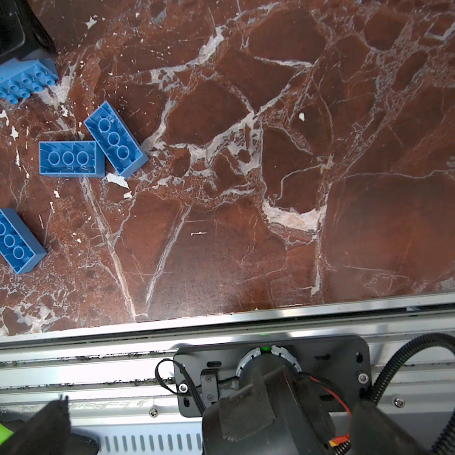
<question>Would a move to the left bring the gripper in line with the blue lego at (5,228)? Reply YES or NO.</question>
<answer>YES</answer>
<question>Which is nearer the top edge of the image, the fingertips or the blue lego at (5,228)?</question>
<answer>the blue lego at (5,228)</answer>
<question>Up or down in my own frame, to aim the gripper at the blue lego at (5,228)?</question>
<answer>down</answer>
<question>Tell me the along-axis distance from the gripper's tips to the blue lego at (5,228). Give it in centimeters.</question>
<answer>23</answer>
